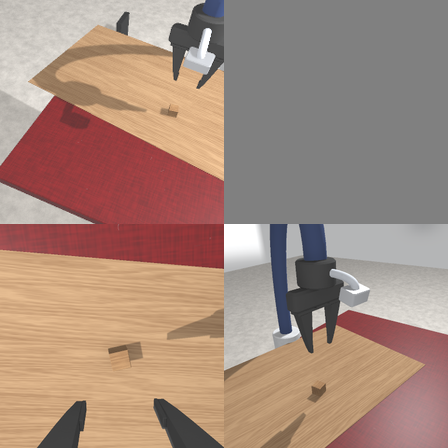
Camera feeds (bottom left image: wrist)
Operator: Can you see whether pixel <105, 443> or the cube @ <119, 357> is farther from the camera? Tell me briefly.
Robot: Farther: pixel <105, 443>
Operator: How far off is pixel <92, 330> from whoever took this picture? (Unit: meters) Round it. Tell me briefly.
Robot: It's roughly 0.23 metres from the lens.
Operator: Which object lies further away from the lens, pixel <15, 266> or pixel <175, 357>? Tell me briefly.
Robot: It's pixel <175, 357>.
